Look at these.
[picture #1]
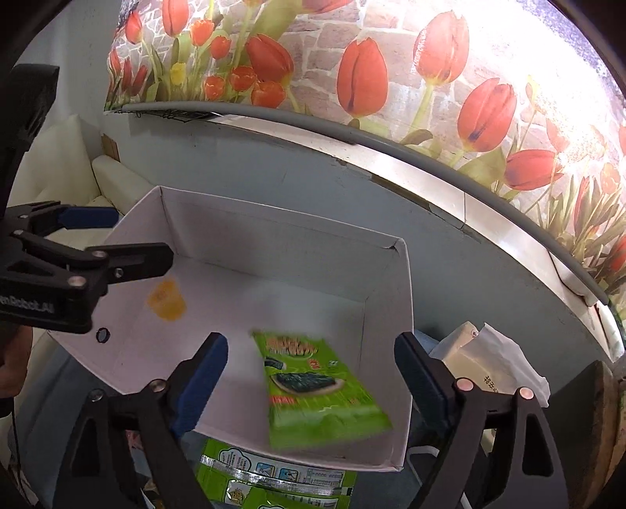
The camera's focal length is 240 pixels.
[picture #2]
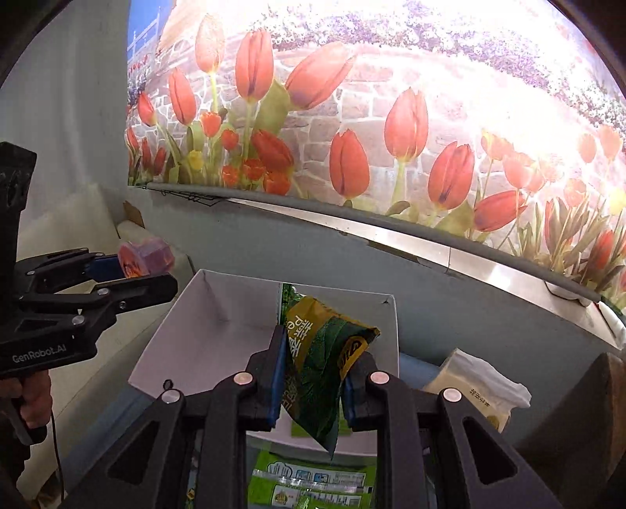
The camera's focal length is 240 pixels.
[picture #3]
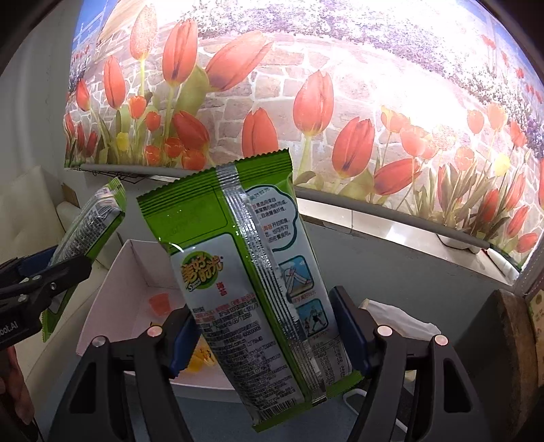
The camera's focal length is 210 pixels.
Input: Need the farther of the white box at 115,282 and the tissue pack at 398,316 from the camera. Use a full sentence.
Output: As for the white box at 115,282 and the tissue pack at 398,316, the farther away is the white box.
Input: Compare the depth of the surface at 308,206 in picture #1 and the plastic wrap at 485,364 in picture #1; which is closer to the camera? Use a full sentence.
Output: Of the surface at 308,206 in picture #1 and the plastic wrap at 485,364 in picture #1, the shallower in depth is the plastic wrap at 485,364 in picture #1.
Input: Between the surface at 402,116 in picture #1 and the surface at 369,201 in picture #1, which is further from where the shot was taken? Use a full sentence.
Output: For the surface at 369,201 in picture #1 versus the surface at 402,116 in picture #1, the deeper object is the surface at 369,201 in picture #1.
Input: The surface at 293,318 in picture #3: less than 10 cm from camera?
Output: Yes.
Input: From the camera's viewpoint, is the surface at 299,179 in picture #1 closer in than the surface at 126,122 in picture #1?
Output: Yes.
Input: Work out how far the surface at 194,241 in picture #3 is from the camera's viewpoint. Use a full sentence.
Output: The camera sees the surface at 194,241 in picture #3 at a depth of 8 cm.
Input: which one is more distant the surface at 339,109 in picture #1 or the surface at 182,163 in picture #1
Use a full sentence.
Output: Of the pair the surface at 339,109 in picture #1 and the surface at 182,163 in picture #1, the one farther out is the surface at 182,163 in picture #1.
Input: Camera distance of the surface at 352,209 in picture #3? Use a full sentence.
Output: The camera is separated from the surface at 352,209 in picture #3 by 33 cm.
